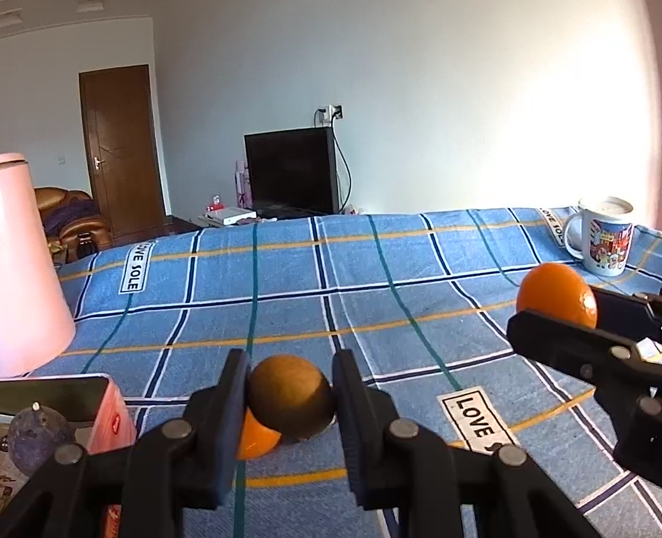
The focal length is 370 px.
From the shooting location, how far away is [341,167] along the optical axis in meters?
1.797

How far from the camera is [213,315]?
36.9cm

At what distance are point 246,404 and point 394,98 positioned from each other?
1.600 meters

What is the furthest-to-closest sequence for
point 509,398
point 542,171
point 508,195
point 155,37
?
1. point 155,37
2. point 508,195
3. point 542,171
4. point 509,398

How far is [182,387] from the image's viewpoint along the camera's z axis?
0.846 ft

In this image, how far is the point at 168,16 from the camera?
293.0 centimetres

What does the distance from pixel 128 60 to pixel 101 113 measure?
729 millimetres

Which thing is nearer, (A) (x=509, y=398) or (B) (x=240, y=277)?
(A) (x=509, y=398)

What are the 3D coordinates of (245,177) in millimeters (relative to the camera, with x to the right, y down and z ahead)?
(-568, -616, 2346)

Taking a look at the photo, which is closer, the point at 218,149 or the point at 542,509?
the point at 542,509

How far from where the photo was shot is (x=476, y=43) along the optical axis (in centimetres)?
109.8

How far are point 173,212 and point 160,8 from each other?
8.495 feet

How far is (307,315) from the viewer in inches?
14.44

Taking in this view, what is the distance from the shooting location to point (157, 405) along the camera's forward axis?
0.235 m

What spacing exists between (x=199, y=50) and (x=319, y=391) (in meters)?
3.392

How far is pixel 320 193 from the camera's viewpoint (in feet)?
5.746

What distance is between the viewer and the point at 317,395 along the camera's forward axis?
0.336 ft

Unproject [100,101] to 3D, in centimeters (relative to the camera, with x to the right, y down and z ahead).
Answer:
(-259.4, -195.9, 323.3)

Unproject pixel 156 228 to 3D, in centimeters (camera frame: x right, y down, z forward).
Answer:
(-212.6, -50.4, 406.5)

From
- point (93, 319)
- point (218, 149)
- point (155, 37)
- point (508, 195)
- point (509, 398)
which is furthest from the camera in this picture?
point (155, 37)

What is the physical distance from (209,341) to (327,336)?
0.110m

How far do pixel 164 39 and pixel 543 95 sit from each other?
3.870 metres

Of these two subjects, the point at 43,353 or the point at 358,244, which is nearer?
the point at 43,353
